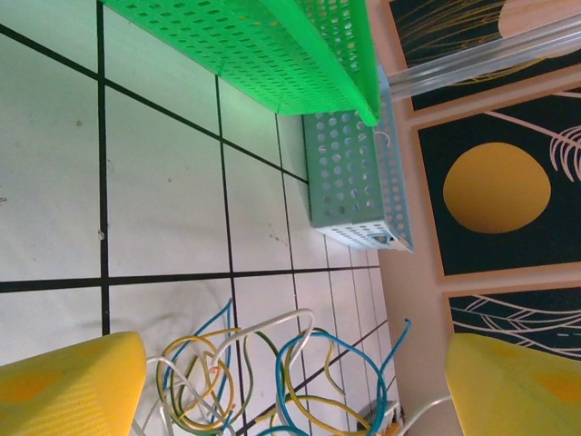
Does sliding the teal basket near x=354, y=161 across to the green basket near x=269, y=52 bring it closer to the camera or take it farther from the camera? closer
From the wrist camera's view, toward which side should the teal basket near x=354, y=161 be moved to get in line with the gripper? left
With the teal basket near x=354, y=161 as the fixed target, is the green basket near x=269, y=52 moved down or up in the image? down
Looking across the image horizontally, which side of the gripper fingers is the green basket near x=269, y=52 on? left
